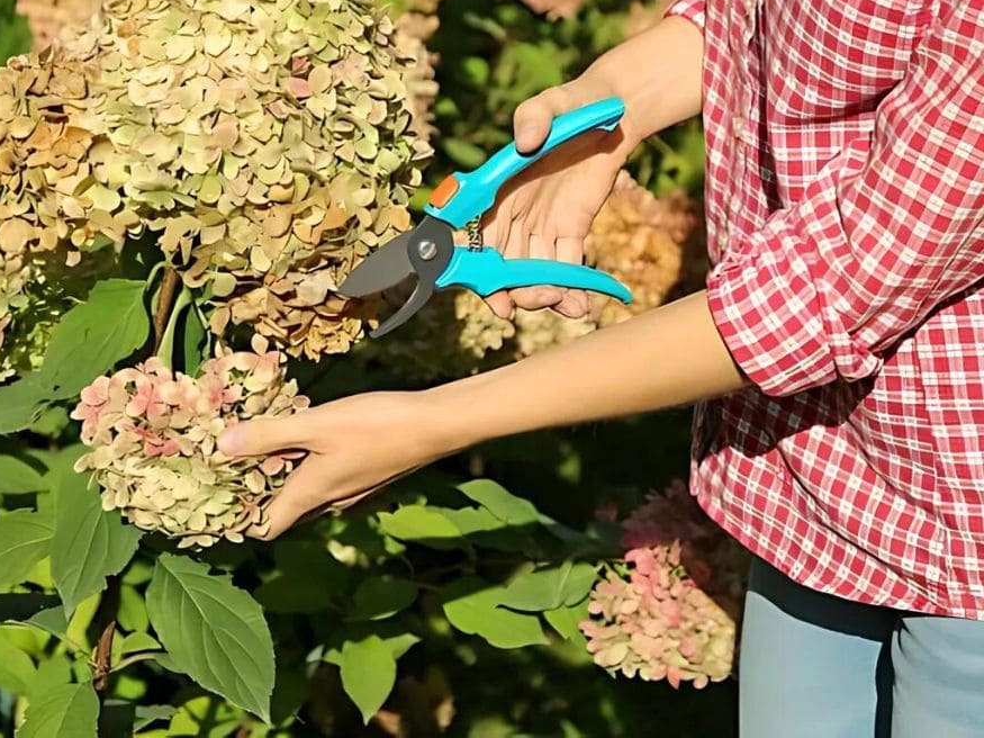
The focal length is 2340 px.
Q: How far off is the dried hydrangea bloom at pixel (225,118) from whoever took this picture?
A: 1.41 meters
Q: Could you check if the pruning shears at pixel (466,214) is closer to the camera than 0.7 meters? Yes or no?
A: no
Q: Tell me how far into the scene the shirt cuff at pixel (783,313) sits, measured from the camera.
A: 1.36 meters
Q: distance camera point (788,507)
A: 1.55 meters
